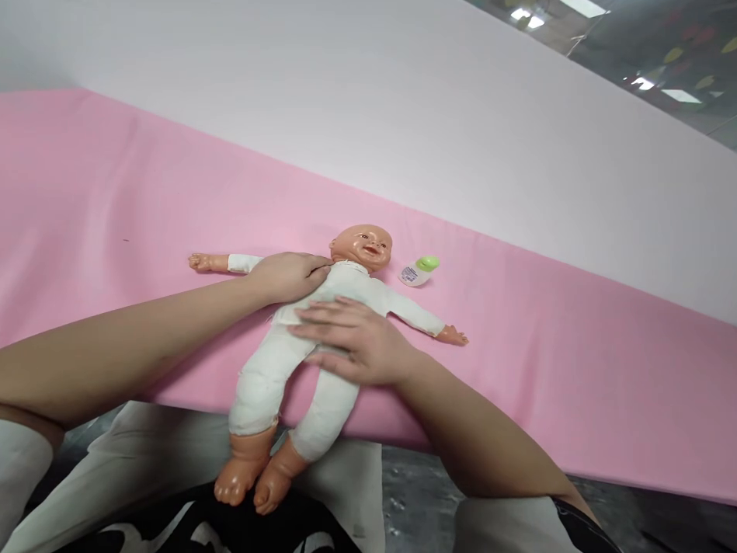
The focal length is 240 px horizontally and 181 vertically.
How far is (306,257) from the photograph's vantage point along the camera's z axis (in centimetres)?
35.7

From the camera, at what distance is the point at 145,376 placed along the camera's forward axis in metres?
0.222

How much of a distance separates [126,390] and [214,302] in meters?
0.126

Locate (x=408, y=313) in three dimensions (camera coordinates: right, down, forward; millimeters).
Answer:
(70, 86, 438)

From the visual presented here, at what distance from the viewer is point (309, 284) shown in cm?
34.9

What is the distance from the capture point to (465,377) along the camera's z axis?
0.433 meters

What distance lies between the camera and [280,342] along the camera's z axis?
0.285 metres

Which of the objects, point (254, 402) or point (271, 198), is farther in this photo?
point (271, 198)

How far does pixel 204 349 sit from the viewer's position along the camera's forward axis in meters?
0.299

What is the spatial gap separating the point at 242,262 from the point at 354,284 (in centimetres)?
18.7

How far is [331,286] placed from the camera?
37.4cm

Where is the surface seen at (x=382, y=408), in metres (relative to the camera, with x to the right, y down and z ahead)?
(0.017, 0.233, 0.326)

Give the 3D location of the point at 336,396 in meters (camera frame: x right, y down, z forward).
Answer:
(-0.037, 0.176, 0.268)

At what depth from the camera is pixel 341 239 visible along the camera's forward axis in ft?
1.455

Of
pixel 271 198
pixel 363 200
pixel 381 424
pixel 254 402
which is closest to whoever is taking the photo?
pixel 254 402

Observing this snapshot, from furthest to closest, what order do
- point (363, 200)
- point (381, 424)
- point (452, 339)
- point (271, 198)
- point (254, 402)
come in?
1. point (363, 200)
2. point (271, 198)
3. point (452, 339)
4. point (381, 424)
5. point (254, 402)

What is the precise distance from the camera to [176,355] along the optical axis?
0.792 ft

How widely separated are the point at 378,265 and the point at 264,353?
24.9 cm

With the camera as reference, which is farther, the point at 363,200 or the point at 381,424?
the point at 363,200

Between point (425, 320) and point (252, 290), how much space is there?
0.296m

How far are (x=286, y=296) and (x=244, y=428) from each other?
18.9 centimetres

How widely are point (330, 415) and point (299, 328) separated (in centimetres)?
12.4

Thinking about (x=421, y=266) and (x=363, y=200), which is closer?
(x=421, y=266)
